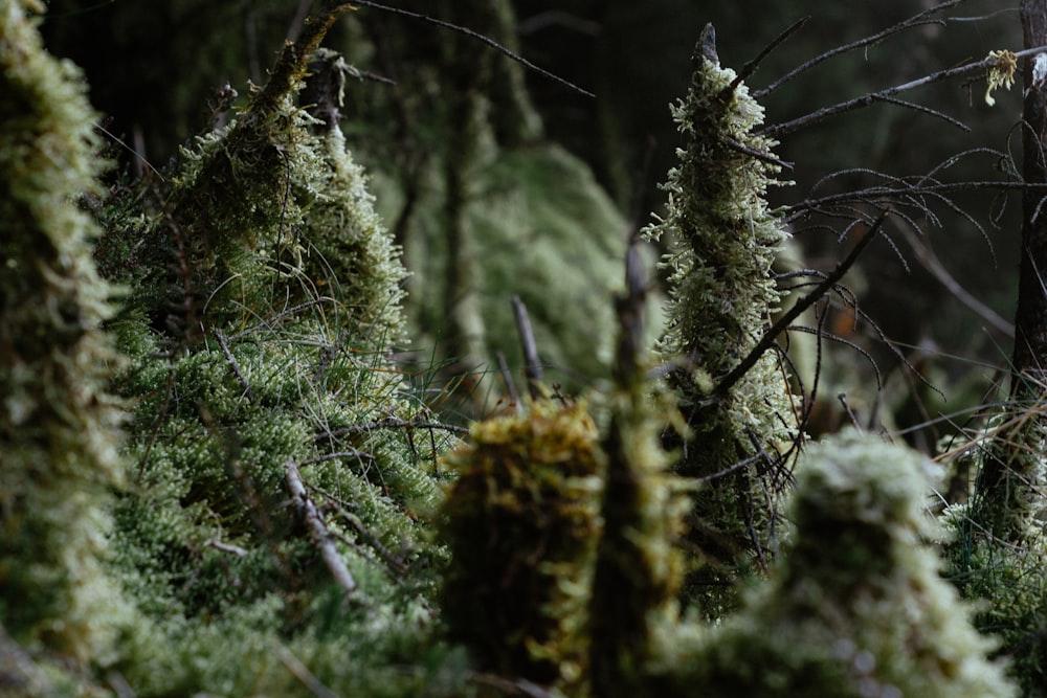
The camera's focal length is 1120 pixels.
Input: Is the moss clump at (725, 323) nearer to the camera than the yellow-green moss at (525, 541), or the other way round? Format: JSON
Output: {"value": "yellow-green moss"}
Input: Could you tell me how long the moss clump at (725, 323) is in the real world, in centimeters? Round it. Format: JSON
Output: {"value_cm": 51}
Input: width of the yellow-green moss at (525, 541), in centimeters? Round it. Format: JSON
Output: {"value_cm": 10}
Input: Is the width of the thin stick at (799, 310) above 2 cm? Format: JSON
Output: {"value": false}
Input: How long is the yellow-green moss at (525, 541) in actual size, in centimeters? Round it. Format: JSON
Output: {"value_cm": 18}
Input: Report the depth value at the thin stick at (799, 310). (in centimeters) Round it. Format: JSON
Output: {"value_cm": 87}
